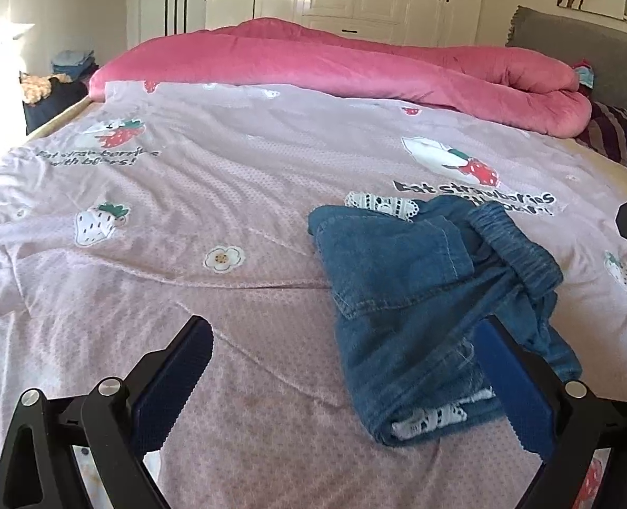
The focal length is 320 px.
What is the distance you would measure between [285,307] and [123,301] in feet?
0.423

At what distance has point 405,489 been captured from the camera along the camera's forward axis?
136mm

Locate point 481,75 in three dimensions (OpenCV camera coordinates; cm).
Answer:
(58.0, -62.3, 89.7)

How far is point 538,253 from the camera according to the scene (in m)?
0.187

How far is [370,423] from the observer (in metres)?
0.144

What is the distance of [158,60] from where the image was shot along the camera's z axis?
0.665 metres

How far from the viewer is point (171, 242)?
11.06 inches

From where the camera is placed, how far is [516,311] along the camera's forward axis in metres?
0.168

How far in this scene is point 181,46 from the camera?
0.705m

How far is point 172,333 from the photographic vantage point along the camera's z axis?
207mm

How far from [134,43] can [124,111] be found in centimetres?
300.7

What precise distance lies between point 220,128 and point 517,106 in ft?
2.567

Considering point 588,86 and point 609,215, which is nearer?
point 609,215

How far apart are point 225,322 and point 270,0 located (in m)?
2.698

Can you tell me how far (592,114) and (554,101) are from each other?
0.232m

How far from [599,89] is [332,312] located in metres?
1.759

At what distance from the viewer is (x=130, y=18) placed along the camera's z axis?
88.05 inches

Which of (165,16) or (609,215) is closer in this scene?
(609,215)

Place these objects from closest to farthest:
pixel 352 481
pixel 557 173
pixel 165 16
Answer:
pixel 352 481, pixel 557 173, pixel 165 16

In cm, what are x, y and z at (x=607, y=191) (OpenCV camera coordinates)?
(55.7, -11.0, 41.8)

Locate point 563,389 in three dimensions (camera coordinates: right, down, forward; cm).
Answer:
(6.2, 3.6, 5.9)

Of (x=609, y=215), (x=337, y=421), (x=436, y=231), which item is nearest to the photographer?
(x=337, y=421)
